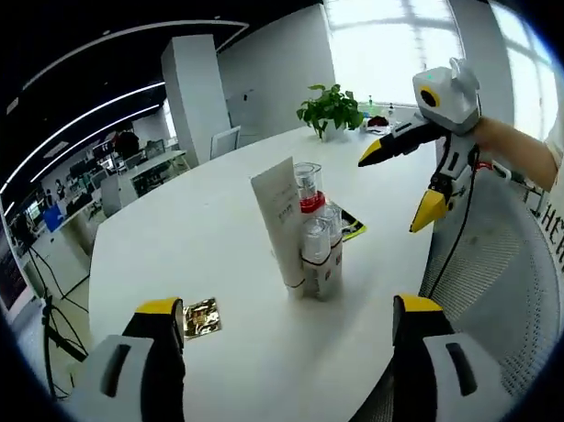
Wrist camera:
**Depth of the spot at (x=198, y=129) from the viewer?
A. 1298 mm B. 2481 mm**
B.

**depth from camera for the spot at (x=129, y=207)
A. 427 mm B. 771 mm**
B.

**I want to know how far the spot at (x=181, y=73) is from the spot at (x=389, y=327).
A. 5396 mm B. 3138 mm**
B.

